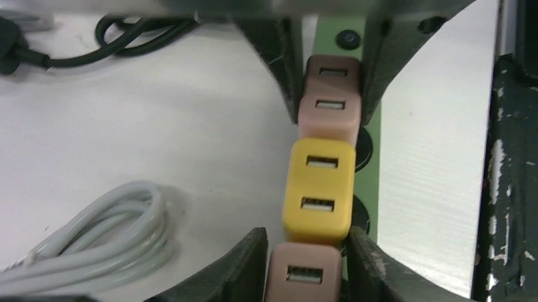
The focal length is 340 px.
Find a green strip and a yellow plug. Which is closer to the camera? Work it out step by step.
Green strip: pixel (332, 25), depth ~ 22.7 cm
Yellow plug: pixel (320, 177), depth ~ 13.0 cm
Comparison: 13.0 < 22.7
Closer to the camera: yellow plug
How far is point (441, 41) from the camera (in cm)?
26.2
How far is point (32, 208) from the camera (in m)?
0.20
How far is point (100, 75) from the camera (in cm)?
24.7
